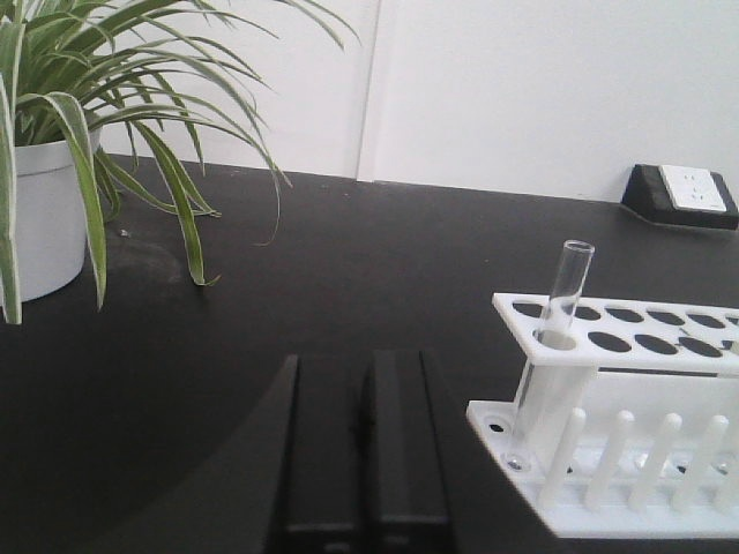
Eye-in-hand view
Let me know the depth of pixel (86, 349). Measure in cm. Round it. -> 41 cm
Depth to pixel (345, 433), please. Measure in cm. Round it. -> 9 cm
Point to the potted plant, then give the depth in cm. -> (47, 196), 42 cm
